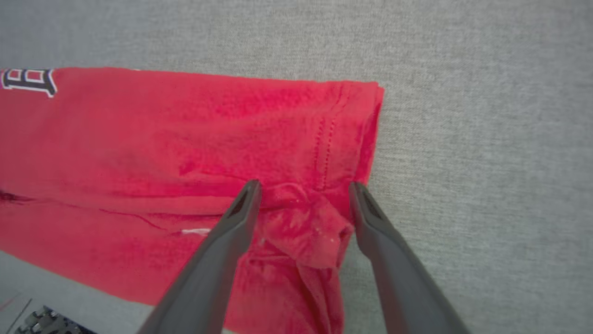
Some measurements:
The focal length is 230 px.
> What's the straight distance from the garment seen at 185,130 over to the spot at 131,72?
Close to 5.8 cm.
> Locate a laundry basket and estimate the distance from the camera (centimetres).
I can't find the laundry basket in this picture.
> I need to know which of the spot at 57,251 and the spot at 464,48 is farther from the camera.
the spot at 57,251
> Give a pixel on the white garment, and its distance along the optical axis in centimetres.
I can't find the white garment in this picture.
